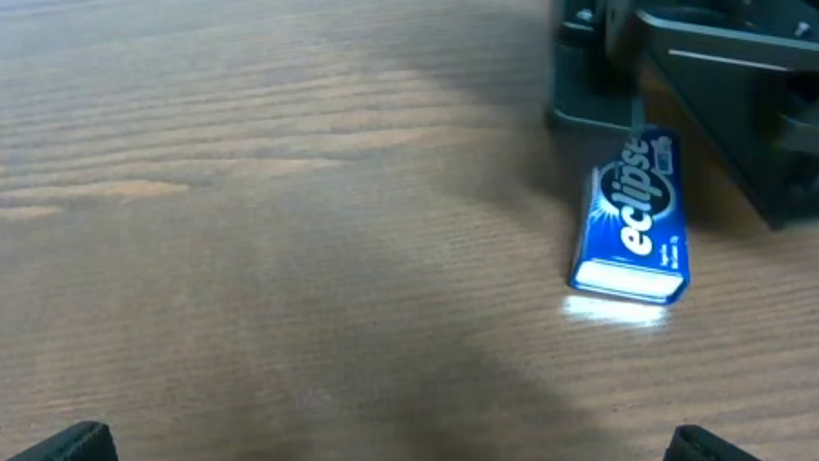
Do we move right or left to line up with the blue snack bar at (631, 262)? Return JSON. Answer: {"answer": "right"}
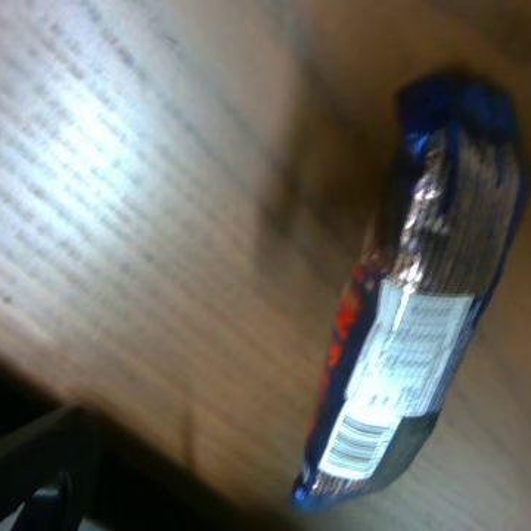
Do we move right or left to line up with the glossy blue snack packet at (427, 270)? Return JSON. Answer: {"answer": "right"}
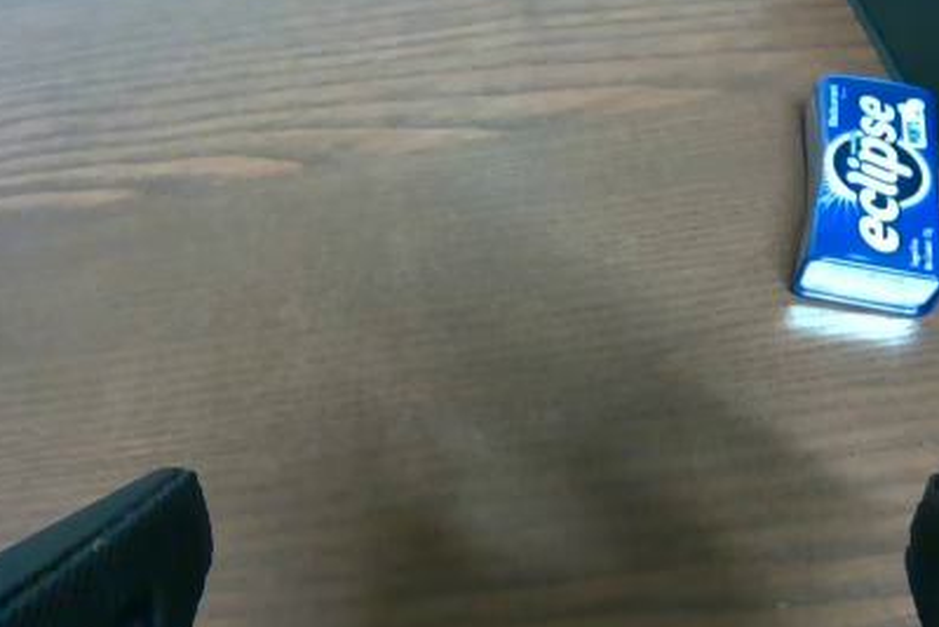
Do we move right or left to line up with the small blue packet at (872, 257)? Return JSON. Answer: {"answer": "right"}
